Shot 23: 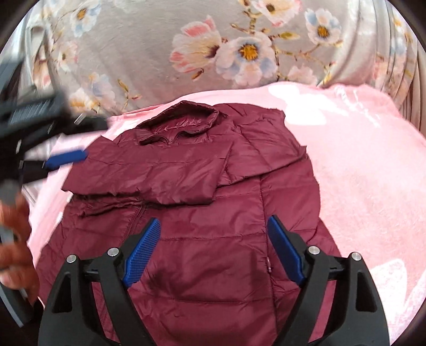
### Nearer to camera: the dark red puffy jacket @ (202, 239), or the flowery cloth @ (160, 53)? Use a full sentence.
Of the dark red puffy jacket @ (202, 239) and the flowery cloth @ (160, 53), nearest the camera position is the dark red puffy jacket.

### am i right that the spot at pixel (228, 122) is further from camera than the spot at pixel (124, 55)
No.

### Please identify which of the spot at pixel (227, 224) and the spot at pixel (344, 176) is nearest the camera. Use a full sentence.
Depth-wise, of the spot at pixel (227, 224) and the spot at pixel (344, 176), the nearer is the spot at pixel (227, 224).

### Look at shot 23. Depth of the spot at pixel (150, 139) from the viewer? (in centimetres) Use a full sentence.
By my estimate, the spot at pixel (150, 139) is 38.4 cm from the camera.

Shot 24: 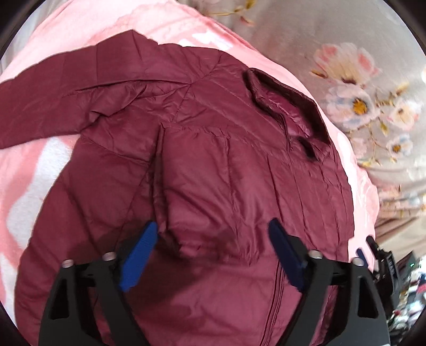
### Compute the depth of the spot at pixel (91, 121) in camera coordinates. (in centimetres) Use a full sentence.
The range from the camera to the spot at pixel (91, 121) is 12.2 cm.

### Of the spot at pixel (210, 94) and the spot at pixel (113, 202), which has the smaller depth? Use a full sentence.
Of the spot at pixel (210, 94) and the spot at pixel (113, 202), the one in front from the camera's view is the spot at pixel (113, 202).

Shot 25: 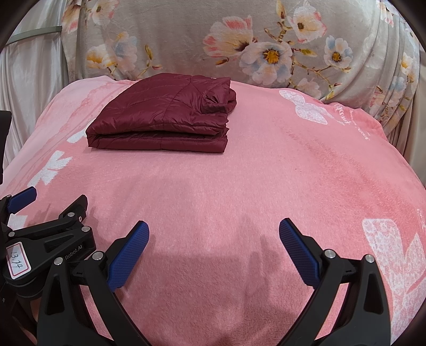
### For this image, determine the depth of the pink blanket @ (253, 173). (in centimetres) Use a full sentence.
Seen from the camera, the pink blanket @ (253, 173) lies at a depth of 21.1 cm.

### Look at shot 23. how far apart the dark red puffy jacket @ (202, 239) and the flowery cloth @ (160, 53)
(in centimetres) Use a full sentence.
Taking depth into account, the dark red puffy jacket @ (202, 239) and the flowery cloth @ (160, 53) are 54.8 cm apart.

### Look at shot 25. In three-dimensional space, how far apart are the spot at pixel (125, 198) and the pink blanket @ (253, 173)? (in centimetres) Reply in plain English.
Straight-line distance, the spot at pixel (125, 198) to the pink blanket @ (253, 173): 16.3 cm.

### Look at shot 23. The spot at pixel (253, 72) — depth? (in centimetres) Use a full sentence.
The depth of the spot at pixel (253, 72) is 49.6 cm.

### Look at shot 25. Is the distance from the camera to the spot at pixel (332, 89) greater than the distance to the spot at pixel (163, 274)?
Yes.

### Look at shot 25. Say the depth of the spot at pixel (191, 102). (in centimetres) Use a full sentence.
The distance between the lens and the spot at pixel (191, 102) is 25.2 cm.

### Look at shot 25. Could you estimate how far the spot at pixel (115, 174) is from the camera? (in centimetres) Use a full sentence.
From where the picture was taken, the spot at pixel (115, 174) is about 19.8 cm away.

